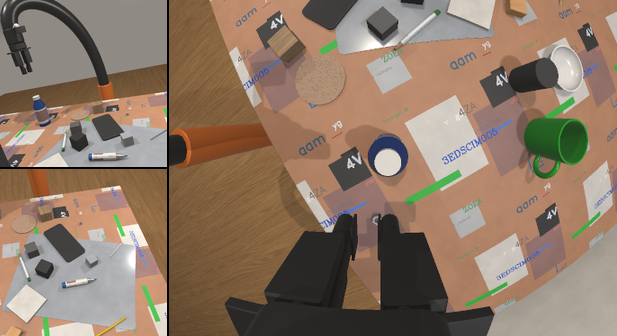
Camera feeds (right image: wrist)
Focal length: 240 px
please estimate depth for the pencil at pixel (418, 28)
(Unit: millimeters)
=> 351
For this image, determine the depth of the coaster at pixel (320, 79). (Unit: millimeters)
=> 370
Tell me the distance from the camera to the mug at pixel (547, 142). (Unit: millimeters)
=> 328
